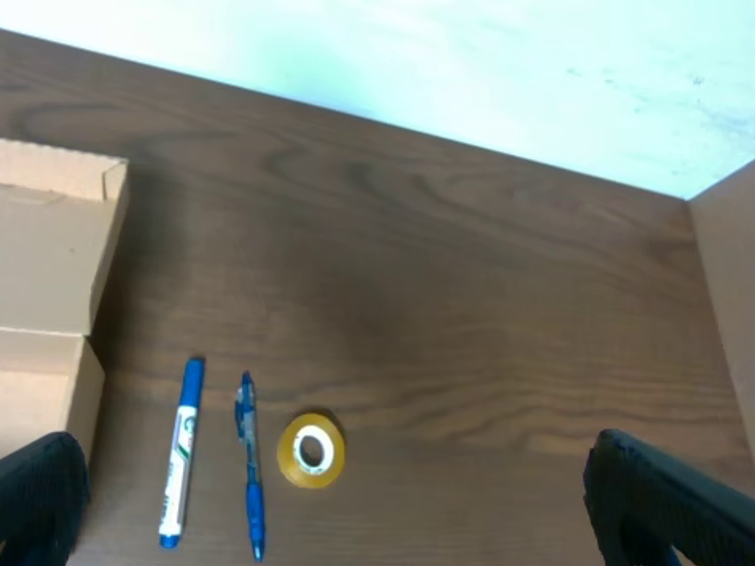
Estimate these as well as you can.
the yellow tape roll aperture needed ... 5.5 cm.
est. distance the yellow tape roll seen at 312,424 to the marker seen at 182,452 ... 10.6 cm.
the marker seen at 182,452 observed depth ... 39.8 cm.
